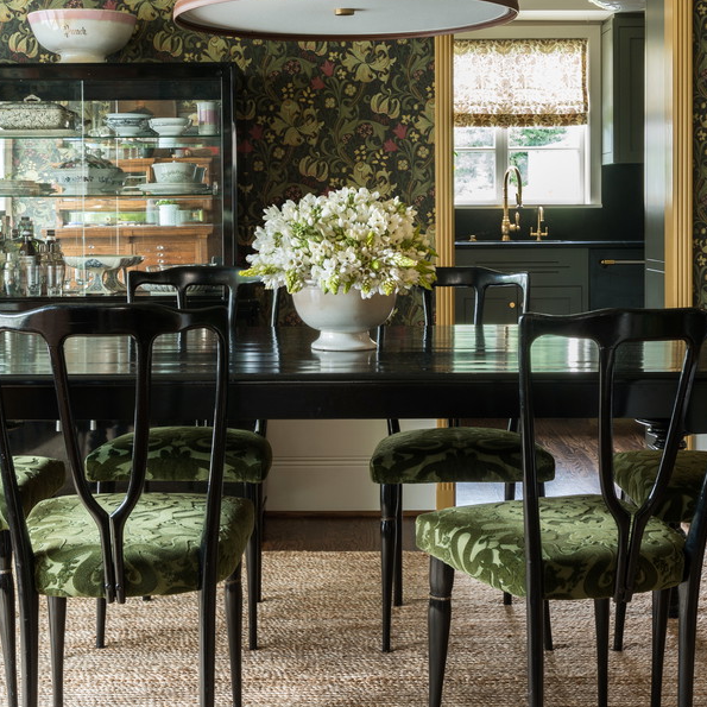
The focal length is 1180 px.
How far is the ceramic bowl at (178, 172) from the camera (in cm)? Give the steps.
Endpoints: (152, 172), (204, 172)
Physical size: about 19.4 cm
Size in the image = 204 - 152 = 52 px
Distance from the camera = focal length * physical size / size in the image = 1180 * 19.4 / 52 = 440.2 cm
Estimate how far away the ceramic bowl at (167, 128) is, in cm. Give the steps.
Endpoints: (149, 124), (191, 123)
Physical size: about 15.9 cm
Size in the image = sqrt((191 - 149)^2 + (124 - 123)^2) = 42 px
Distance from the camera = focal length * physical size / size in the image = 1180 * 15.9 / 42 = 446.7 cm
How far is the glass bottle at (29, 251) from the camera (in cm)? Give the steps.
Endpoints: (26, 217), (29, 296)
Physical size: about 30.2 cm
Size in the image = sqrt((29 - 26)^2 + (296 - 217)^2) = 79 px
Distance from the camera = focal length * physical size / size in the image = 1180 * 30.2 / 79 = 451.1 cm
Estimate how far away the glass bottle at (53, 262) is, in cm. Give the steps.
Endpoints: (52, 228), (52, 295)
Physical size: about 25.3 cm
Size in the image = 295 - 228 = 67 px
Distance from the camera = focal length * physical size / size in the image = 1180 * 25.3 / 67 = 445.6 cm
